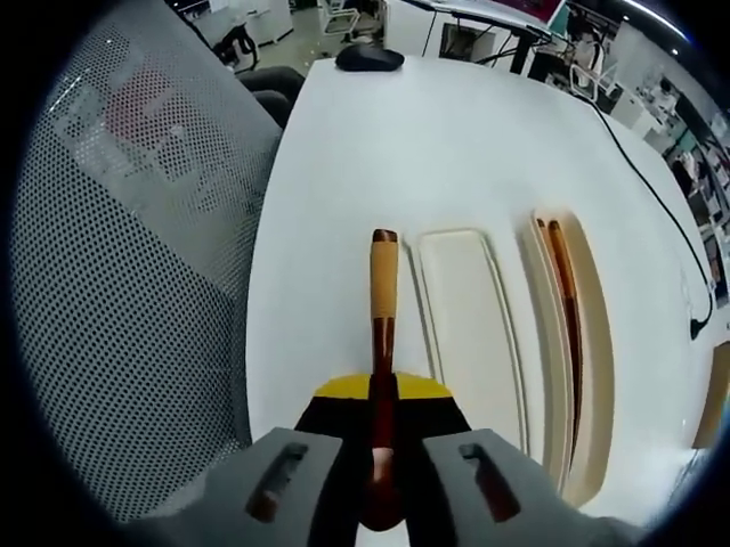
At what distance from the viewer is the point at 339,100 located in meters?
0.224

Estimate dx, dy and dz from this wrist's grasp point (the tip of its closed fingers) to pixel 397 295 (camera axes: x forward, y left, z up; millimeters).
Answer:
(12, -1, 39)

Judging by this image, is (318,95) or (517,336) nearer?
(517,336)

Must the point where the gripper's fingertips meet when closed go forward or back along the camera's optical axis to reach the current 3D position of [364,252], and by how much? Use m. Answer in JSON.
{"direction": "forward", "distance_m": 0.024}

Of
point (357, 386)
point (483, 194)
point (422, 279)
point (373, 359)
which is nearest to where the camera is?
point (357, 386)

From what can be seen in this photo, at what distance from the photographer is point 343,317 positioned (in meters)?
0.136

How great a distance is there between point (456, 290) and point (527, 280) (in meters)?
0.055

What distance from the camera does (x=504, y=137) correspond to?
0.659 feet

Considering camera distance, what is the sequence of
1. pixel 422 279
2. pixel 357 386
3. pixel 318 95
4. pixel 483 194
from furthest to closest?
pixel 318 95
pixel 483 194
pixel 422 279
pixel 357 386

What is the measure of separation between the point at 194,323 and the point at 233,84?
0.201m

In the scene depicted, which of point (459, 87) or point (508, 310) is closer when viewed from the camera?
point (508, 310)

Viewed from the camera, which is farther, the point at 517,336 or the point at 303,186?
the point at 303,186

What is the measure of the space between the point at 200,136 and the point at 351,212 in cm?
13.3

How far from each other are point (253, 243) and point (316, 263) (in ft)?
0.217

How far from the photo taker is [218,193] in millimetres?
144

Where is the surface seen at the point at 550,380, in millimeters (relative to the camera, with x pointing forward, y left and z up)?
(115, -114, -74)

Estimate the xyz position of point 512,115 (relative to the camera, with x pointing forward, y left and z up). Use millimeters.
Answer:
(221, -171, 191)

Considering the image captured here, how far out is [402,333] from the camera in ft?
0.433

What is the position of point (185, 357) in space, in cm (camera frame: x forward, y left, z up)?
(10.6, 11.7, -5.5)

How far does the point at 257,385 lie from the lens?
0.119 m

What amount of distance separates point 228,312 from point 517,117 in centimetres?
36.5

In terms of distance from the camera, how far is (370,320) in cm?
13.5

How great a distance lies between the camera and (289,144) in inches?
7.70

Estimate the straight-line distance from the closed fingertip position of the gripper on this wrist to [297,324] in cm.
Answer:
6.2

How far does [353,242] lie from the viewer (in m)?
0.154

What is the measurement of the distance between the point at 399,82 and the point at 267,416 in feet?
1.196

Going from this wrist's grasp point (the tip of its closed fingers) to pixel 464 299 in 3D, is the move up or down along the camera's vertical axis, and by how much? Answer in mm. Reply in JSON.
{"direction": "up", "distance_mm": 37}
